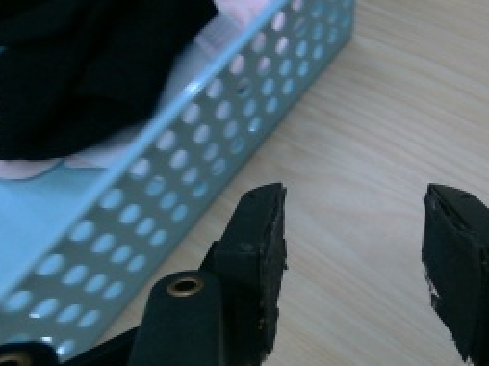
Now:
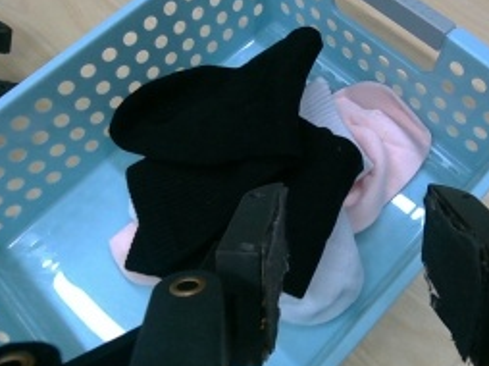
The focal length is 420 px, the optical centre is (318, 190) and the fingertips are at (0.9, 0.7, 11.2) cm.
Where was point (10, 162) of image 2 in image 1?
out of view
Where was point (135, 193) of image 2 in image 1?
out of view
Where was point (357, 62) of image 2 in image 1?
out of view
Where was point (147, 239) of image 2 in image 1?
[7, 128]
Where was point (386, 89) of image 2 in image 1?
out of view
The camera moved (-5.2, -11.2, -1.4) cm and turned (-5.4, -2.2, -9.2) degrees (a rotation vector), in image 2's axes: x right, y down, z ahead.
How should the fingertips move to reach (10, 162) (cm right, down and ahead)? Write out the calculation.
Match in image 1: out of view, so can't triangulate
Depth ≈ 23.2 cm
Right of the camera ≈ -17.2 cm
Down from the camera ≈ -1.5 cm
From the fingertips = (right, down, depth) − fingertips = (-17.2, -1.5, 23.2) − (0.9, 0.7, 11.2) = (-18.1, -2.2, 12.0) cm
Between the fingers? no
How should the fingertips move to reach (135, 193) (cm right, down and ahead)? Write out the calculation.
Match in image 1: out of view, so can't triangulate
Depth ≈ 24.7 cm
Right of the camera = (x − centre x) × depth / focal length = (135 − 318) × 24.7 / 420 = -10.8 cm
Down from the camera = (y − centre y) × depth / focal length = (193 − 190) × 24.7 / 420 = 0.2 cm
From the fingertips = (right, down, depth) − fingertips = (-10.8, 0.2, 24.7) − (0.9, 0.7, 11.2) = (-11.7, -0.5, 13.5) cm
Between the fingers? no
